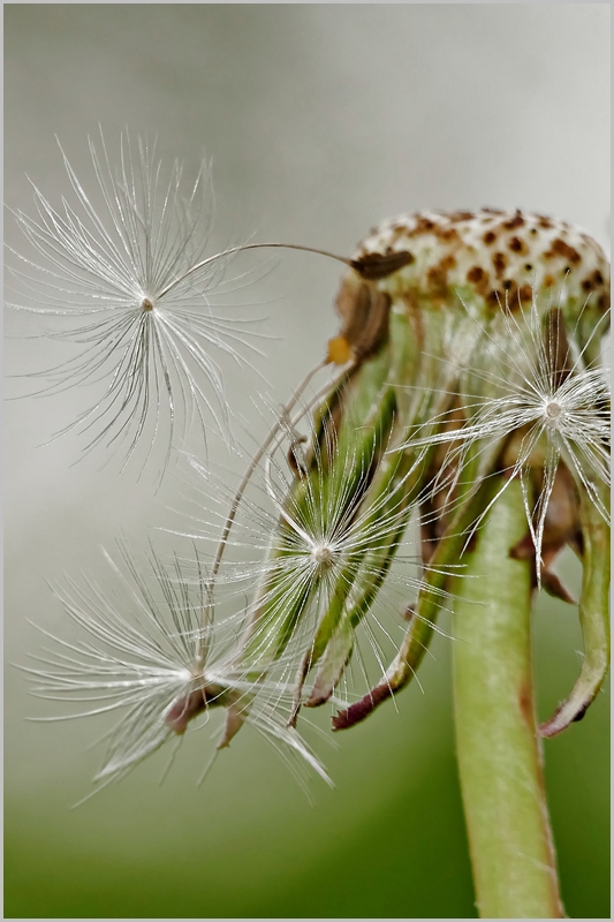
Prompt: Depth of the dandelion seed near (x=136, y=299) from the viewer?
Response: I'd estimate 1.8 inches.

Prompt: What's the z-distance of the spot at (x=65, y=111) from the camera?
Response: Estimated at 1.8 inches.

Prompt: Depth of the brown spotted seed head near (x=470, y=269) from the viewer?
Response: 1.8 inches, roughly.

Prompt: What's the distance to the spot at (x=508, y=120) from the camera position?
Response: It's about 1.9 inches away.

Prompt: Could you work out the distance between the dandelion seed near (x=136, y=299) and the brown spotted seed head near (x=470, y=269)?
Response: Just about 0.6 inches.

